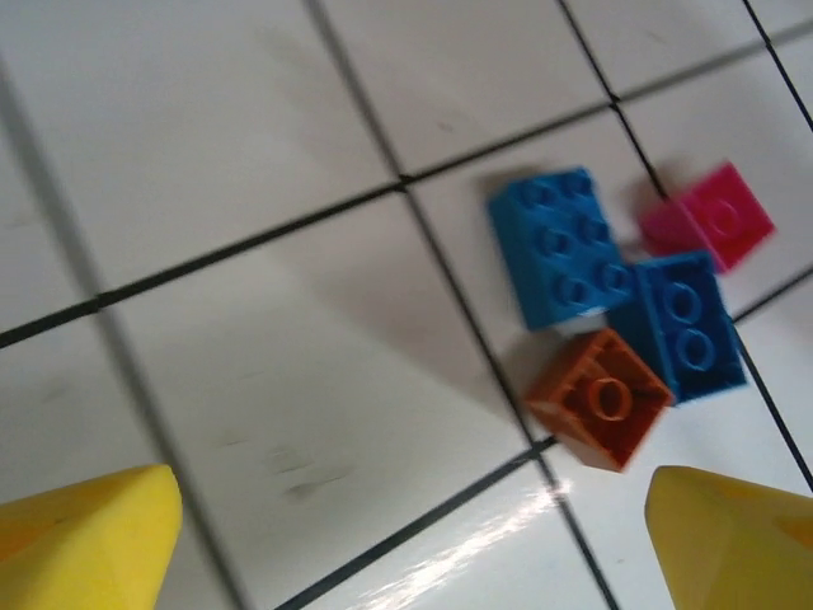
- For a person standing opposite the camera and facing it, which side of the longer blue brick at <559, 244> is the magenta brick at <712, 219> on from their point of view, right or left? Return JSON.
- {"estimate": "left"}
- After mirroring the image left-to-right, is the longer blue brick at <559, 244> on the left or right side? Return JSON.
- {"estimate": "left"}
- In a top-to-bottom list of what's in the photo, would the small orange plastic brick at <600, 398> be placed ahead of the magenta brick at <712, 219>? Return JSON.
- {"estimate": "no"}
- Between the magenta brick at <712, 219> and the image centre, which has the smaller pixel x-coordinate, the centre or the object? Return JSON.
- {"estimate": "the centre"}
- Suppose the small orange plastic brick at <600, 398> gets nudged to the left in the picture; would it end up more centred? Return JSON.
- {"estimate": "yes"}
